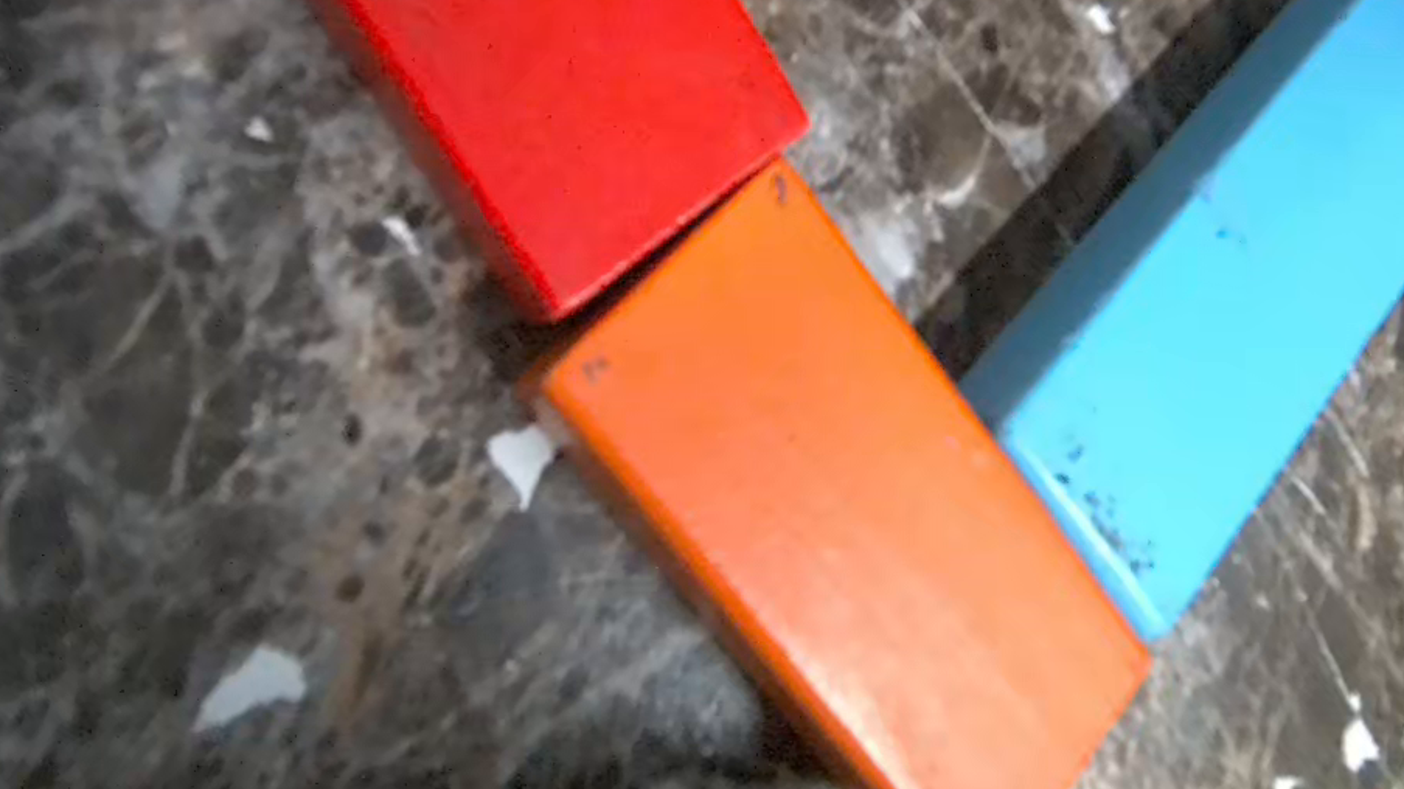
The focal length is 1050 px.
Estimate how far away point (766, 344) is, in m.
0.09
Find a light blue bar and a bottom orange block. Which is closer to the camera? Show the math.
Light blue bar: pixel (1178, 353), depth ≈ 11.0 cm
Bottom orange block: pixel (754, 392), depth ≈ 9.0 cm
Comparison: 9.0 < 11.0
Answer: bottom orange block
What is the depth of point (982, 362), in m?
0.11
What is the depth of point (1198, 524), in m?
0.11
